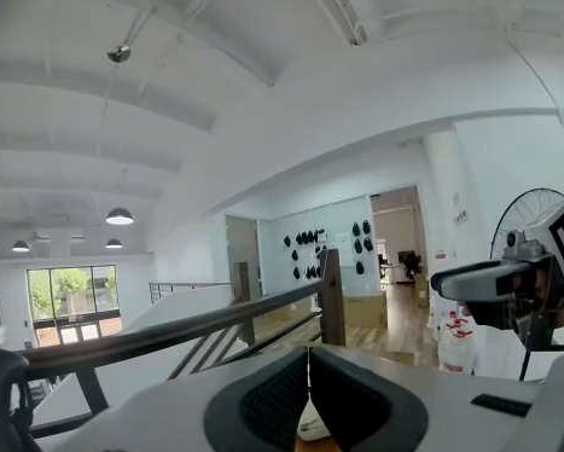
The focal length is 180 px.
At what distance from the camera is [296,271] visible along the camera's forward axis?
394.3 cm

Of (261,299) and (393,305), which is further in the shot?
(393,305)

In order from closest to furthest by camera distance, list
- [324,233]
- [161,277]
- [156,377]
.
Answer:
[156,377] → [324,233] → [161,277]

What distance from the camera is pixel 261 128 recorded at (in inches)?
88.06

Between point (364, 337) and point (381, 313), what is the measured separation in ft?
1.687

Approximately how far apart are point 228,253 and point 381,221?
5.239 metres

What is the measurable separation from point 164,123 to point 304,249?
11.687ft

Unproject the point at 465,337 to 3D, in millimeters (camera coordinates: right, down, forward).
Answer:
(1370, 786, 791)

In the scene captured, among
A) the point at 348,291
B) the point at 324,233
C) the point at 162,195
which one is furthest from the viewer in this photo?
the point at 162,195

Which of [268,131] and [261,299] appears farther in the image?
[268,131]

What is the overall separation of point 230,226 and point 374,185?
117.24 inches

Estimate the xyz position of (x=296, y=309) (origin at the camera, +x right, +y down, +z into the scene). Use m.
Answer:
(0.274, 1.706, 3.434)

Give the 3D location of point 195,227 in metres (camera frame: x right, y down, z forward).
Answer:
(-1.778, 0.001, 3.631)

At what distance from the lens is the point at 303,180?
13.469ft

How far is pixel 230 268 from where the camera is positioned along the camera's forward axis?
3.451 meters

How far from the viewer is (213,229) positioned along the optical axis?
11.094 feet

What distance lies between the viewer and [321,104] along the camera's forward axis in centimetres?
169.3

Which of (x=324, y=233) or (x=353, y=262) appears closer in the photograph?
(x=353, y=262)

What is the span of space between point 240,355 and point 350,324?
2551mm

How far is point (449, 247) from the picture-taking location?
165.6cm

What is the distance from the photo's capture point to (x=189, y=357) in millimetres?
1587

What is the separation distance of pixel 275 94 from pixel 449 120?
194.7cm

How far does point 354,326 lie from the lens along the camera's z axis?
99.86 inches
